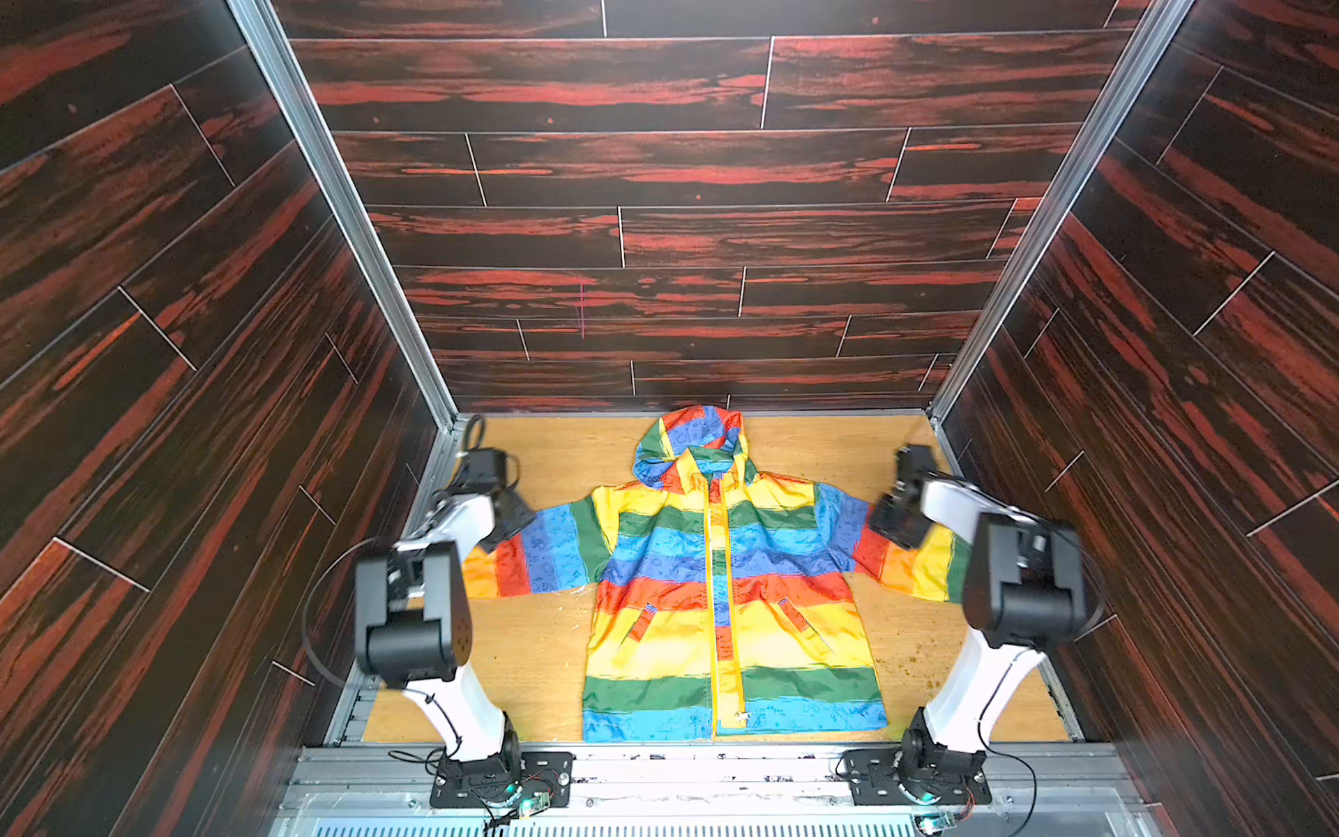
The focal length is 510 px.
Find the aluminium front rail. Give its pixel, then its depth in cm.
(1108, 791), 74.6 cm
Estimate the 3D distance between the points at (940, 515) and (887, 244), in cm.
51.7
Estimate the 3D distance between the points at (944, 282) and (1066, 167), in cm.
23.2
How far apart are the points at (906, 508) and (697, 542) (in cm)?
38.7
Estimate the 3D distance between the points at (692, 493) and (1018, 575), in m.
0.62
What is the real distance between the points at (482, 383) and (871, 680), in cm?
100.2
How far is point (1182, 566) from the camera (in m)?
0.66
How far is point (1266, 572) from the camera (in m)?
0.57
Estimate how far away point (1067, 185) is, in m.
0.83
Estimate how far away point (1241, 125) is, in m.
0.59
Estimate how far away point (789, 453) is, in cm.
115.3
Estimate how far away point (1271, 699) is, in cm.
57.3
